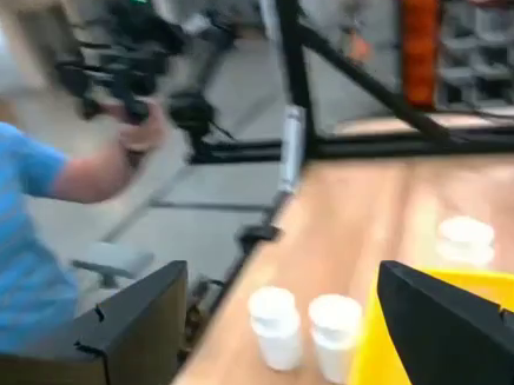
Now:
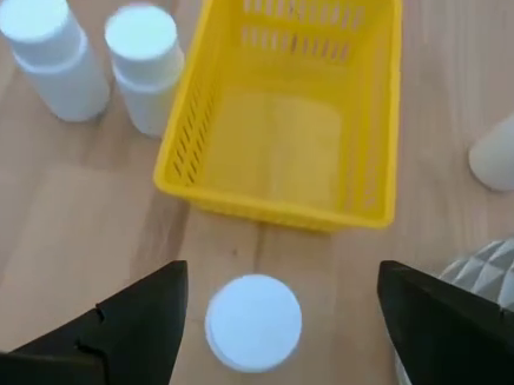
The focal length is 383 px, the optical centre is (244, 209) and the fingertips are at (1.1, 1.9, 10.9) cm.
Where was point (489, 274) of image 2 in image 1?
out of view
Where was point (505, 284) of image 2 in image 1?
out of view
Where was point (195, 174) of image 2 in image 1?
out of view
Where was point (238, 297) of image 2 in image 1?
out of view
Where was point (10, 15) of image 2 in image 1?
[256, 302]
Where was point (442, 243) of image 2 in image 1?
out of view
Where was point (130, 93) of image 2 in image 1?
[323, 350]
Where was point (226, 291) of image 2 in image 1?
out of view
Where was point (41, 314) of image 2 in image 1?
out of view
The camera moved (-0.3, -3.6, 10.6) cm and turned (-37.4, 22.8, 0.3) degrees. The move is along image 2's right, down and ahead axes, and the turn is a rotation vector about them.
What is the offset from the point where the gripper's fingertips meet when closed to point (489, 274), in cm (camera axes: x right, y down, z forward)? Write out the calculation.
In image 1: out of view, so can't triangulate
Depth by eye ≈ 14.7 cm
Right of the camera = (x - centre x) * depth / focal length = (489 - 244) * 14.7 / 383 = 9.4 cm
Down from the camera = (y - centre y) * depth / focal length = (274 - 209) * 14.7 / 383 = 2.5 cm
Offset = (right, down, depth) - fingertips = (9.4, 2.5, 14.7) - (1.1, 1.9, 10.9) = (8.3, 0.6, 3.8) cm
Between the fingers? no
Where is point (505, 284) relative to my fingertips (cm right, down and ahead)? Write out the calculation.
In image 1: out of view, so can't triangulate
Depth by eye ≈ 13.4 cm
Right of the camera = (x - centre x) * depth / focal length = (505 - 244) * 13.4 / 383 = 9.1 cm
Down from the camera = (y - centre y) * depth / focal length = (284 - 209) * 13.4 / 383 = 2.6 cm
Offset = (right, down, depth) - fingertips = (9.1, 2.6, 13.4) - (1.1, 1.9, 10.9) = (8.0, 0.7, 2.5) cm
Between the fingers? no
